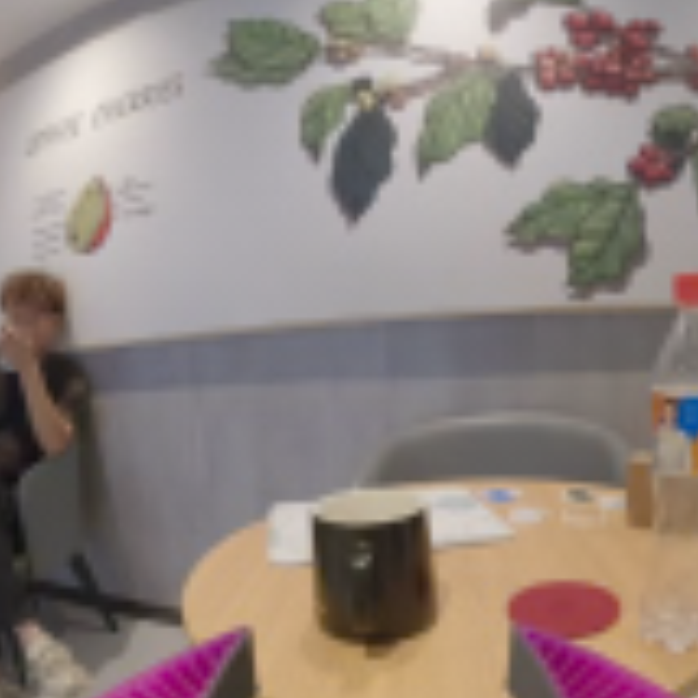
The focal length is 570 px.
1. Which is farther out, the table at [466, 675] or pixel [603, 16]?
Pixel [603, 16].
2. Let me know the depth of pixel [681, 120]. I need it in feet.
4.1 feet.
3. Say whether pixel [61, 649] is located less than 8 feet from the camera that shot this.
Yes.
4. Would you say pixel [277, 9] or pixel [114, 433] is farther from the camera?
Pixel [114, 433].
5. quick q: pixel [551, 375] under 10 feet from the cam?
Yes.
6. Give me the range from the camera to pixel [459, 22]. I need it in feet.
4.6 feet.
